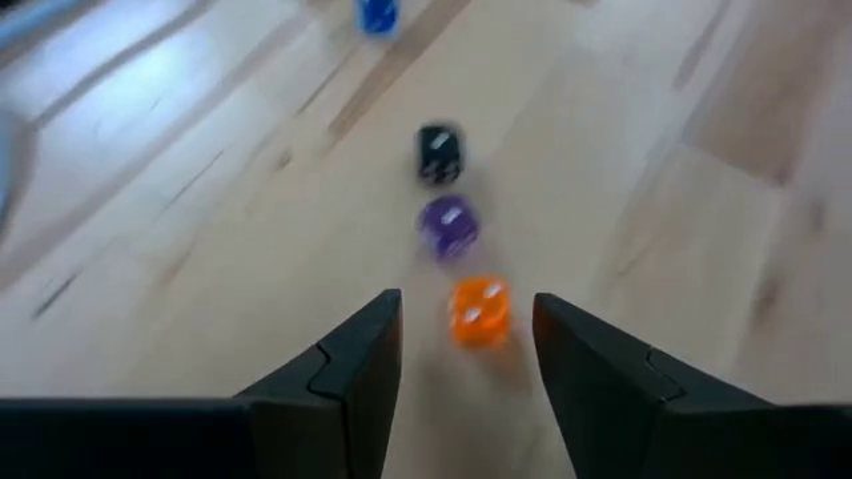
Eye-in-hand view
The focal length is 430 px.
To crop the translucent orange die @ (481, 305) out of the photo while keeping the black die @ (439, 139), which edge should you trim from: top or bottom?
bottom
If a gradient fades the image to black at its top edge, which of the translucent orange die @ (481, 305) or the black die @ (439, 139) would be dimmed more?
the black die
